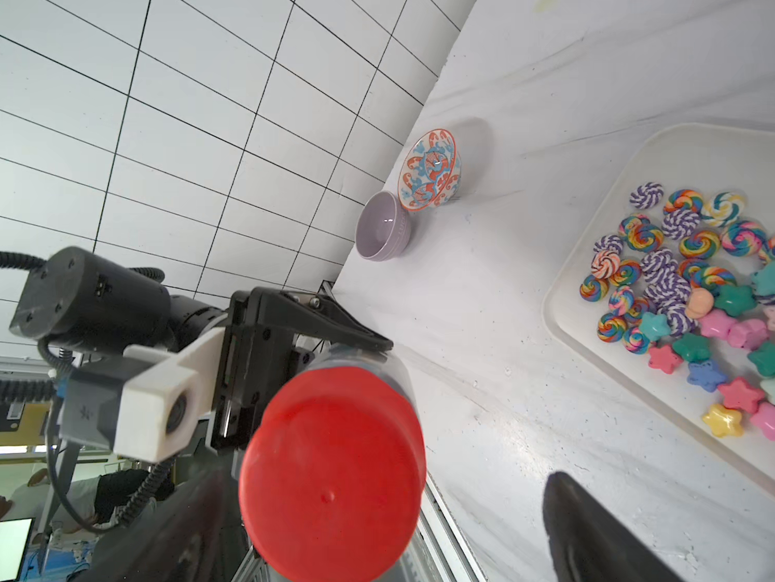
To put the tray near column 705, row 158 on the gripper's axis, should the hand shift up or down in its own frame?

up

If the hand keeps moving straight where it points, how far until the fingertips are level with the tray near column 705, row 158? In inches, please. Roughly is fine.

11 in

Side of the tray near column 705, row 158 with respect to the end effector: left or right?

right

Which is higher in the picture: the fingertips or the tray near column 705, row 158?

the tray near column 705, row 158

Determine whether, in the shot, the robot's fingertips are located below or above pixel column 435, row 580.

above

